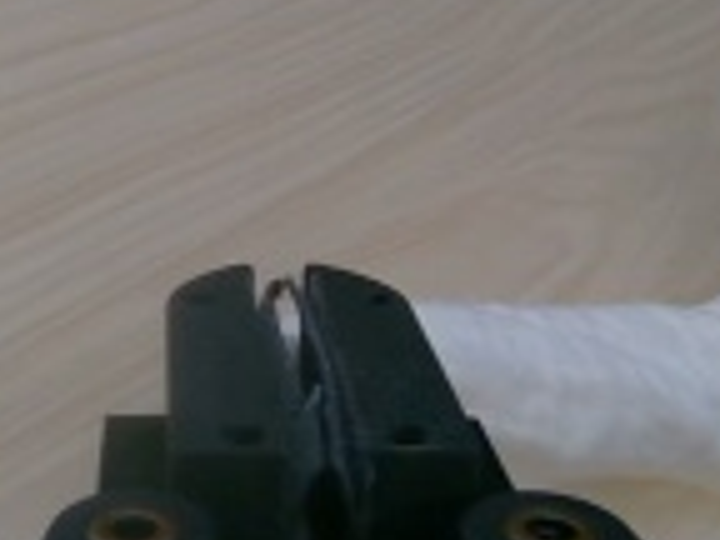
distance from camera to the spot at [607, 392] (cm)	22.9
camera proximity the spot at [622, 72] vs the spot at [712, 512]	spot at [712, 512]
the cloth at [717, 387] range from camera (cm)	24.2
